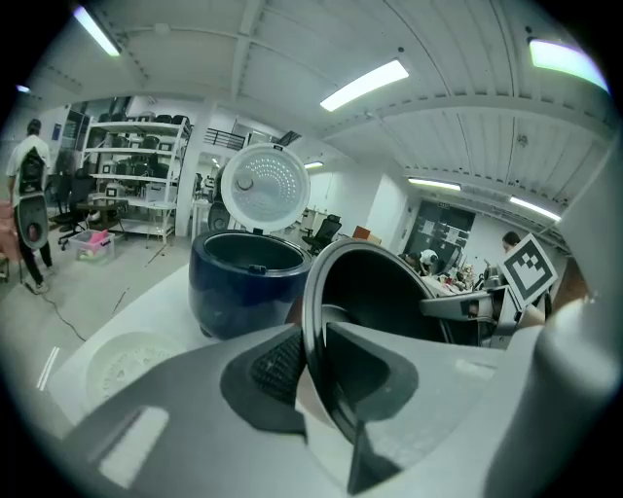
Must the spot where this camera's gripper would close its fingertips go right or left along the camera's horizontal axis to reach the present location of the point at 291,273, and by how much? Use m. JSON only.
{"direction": "left", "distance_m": 0.044}

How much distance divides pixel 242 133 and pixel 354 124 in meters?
6.188

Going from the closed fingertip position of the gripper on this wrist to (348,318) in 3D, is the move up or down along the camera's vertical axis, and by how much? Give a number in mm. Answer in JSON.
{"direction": "down", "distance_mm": 32}

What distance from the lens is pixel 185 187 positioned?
2029 millimetres

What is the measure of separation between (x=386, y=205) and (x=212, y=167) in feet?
25.959

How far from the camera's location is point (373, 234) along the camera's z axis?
3.540m

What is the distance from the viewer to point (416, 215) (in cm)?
427.9

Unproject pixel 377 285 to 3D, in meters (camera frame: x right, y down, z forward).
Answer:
(0.083, 0.044, 0.176)

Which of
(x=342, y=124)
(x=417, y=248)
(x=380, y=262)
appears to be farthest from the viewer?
(x=417, y=248)

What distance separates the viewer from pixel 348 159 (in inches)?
134.67

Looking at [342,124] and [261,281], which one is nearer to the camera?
[261,281]

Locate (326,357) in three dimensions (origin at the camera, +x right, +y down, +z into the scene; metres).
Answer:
(0.010, 0.077, 0.092)

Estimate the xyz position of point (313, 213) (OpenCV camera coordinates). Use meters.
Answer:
(0.053, -1.189, 4.541)

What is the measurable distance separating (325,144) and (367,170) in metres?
1.201

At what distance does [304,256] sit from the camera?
36.0 cm

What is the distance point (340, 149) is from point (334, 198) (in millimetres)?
1409

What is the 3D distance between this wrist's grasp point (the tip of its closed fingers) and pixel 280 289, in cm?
14.4

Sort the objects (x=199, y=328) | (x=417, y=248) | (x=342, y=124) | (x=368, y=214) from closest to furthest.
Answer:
(x=199, y=328)
(x=342, y=124)
(x=368, y=214)
(x=417, y=248)

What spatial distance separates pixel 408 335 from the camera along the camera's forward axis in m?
0.158

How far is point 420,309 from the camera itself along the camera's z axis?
0.162m

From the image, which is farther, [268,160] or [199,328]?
[268,160]

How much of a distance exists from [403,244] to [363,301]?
533.5cm

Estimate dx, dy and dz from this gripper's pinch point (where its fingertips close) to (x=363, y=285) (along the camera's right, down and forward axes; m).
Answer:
(0.055, -0.011, 0.063)

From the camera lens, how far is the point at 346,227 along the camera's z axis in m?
3.753

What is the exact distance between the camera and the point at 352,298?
17.5 cm

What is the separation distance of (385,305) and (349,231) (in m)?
3.627

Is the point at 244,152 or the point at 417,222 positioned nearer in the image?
the point at 244,152
